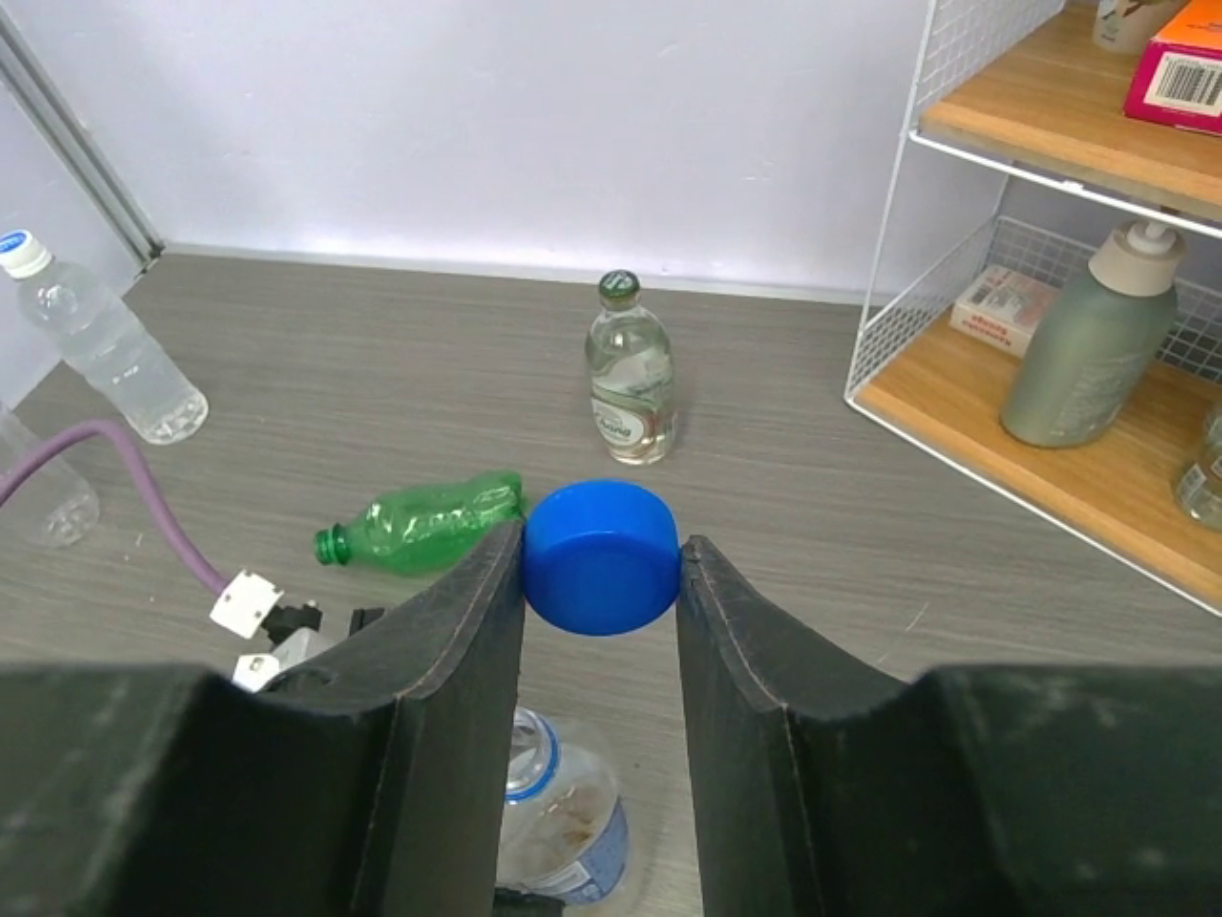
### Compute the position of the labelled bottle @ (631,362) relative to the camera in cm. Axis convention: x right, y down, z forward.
(1.2, -6.7, 52.5)

